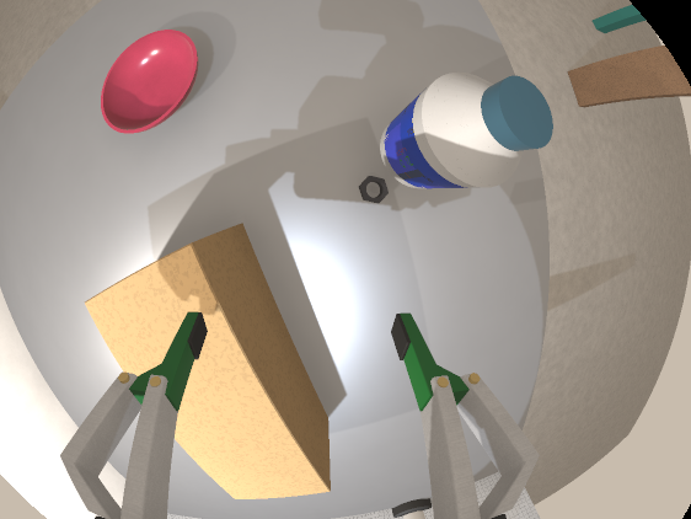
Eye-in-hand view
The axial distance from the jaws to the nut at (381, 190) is 4.2 in.
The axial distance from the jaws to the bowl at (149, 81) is 6.0 in.
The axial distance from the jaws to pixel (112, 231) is 4.7 in.
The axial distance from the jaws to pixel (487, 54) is 6.0 in.
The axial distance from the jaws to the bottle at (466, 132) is 0.7 in.
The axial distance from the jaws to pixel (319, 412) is 1.4 in.
